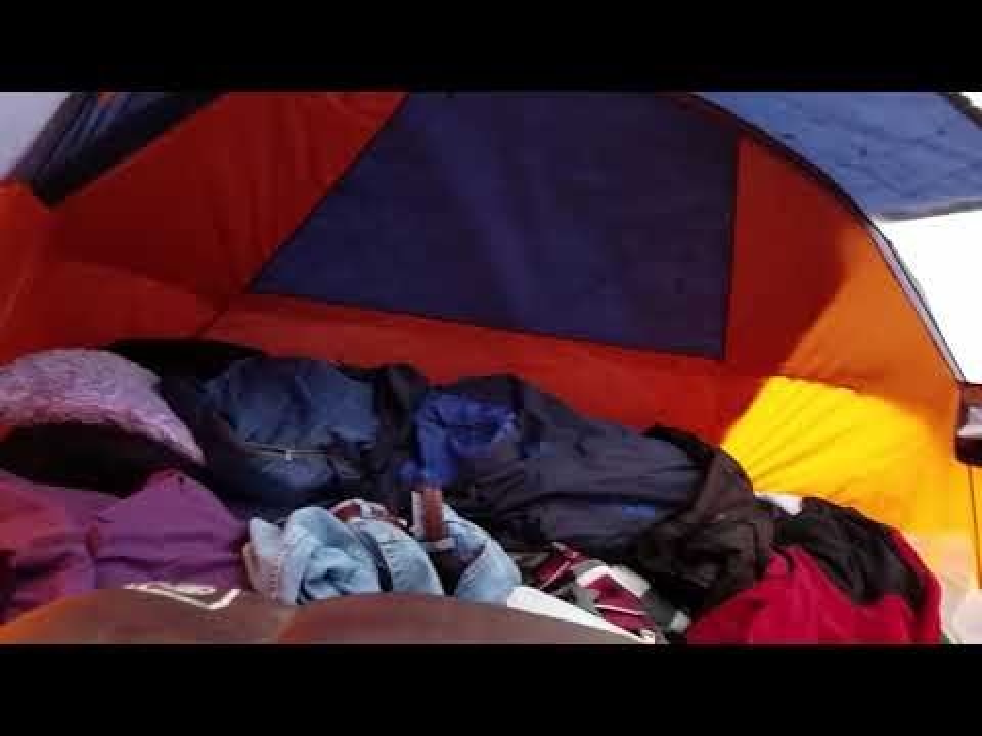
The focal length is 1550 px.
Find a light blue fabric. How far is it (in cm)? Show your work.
Position in the image: (369, 559)
Endpoints: (244, 553), (516, 567)
Span in pixels = sqrt((516 - 244)^2 + (567 - 553)^2) = 272 px
Physical span: about 45.8 cm
Distance from the camera = focal length * physical span / span in pixels = 1550 * 45.8 / 272 = 261.0 cm
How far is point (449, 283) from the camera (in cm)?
348.1
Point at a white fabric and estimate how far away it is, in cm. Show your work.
Position in the image: (559, 610)
Endpoints: (510, 595), (641, 640)
Span in pixels = sqrt((641 - 510)^2 + (640 - 595)^2) = 139 px
Physical span: about 23.4 cm
Distance from the camera = focal length * physical span / span in pixels = 1550 * 23.4 / 139 = 260.9 cm
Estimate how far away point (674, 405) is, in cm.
338.5
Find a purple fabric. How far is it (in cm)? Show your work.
Position in the image: (170, 536)
Endpoints: (93, 536), (246, 540)
Span in pixels = sqrt((246 - 93)^2 + (540 - 536)^2) = 153 px
Physical span: about 25.6 cm
Distance from the camera = focal length * physical span / span in pixels = 1550 * 25.6 / 153 = 259.3 cm
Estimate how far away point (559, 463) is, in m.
2.987
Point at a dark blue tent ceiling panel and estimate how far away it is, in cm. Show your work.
Position in the image: (532, 219)
Endpoints: (279, 252), (729, 219)
Span in pixels = sqrt((729 - 279)^2 + (252 - 219)^2) = 451 px
Physical span: about 98.4 cm
Distance from the camera = focal length * physical span / span in pixels = 1550 * 98.4 / 451 = 338.2 cm
